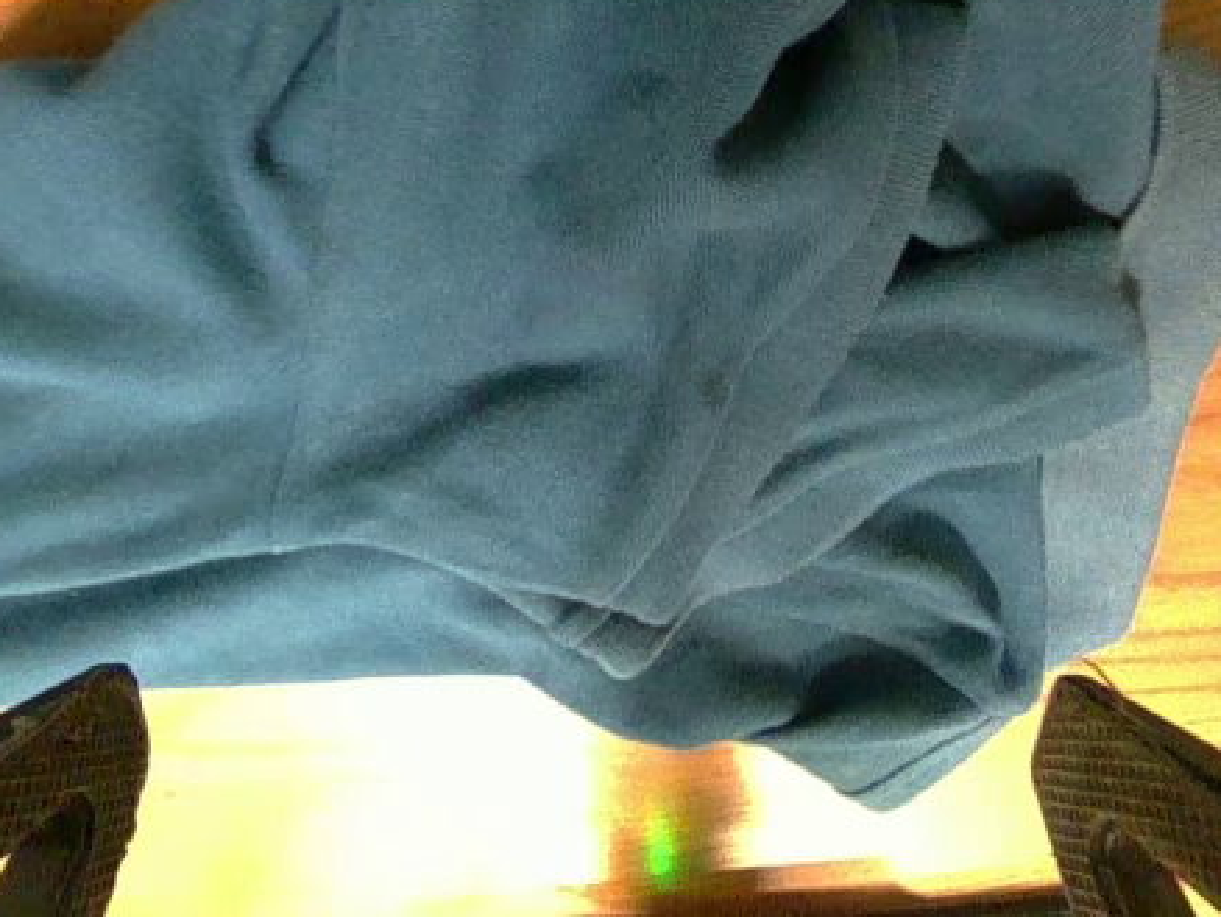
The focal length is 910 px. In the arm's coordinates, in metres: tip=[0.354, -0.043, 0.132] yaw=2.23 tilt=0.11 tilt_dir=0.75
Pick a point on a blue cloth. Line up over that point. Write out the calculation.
Blue cloth: at (572, 313)
Where the gripper would land: (589, 288)
Offset right in the picture ≈ -0.004 m
Offset up in the picture ≈ -0.007 m
Picture right, in the arm's axes = (cos(yaw), sin(yaw)) = (cos(2.23), sin(2.23)) = (-0.612, 0.790)
Picture up, in the arm's axes = (-sin(yaw), cos(yaw)) = (-0.790, -0.612)
Move = offset right × picture right + offset up × picture up = -0.004 × (-0.612, 0.790) + (-0.007) × (-0.790, -0.612) = (0.008, 0.001) m
New position = tip + move = (0.354, -0.043) + (0.008, 0.001) = (0.362, -0.042) m
Length of the move = √(0.008² + 0.001²) = 0.008 m
Lined up before the move (within 0.02 m)? 0.008 < 0.02, so yes
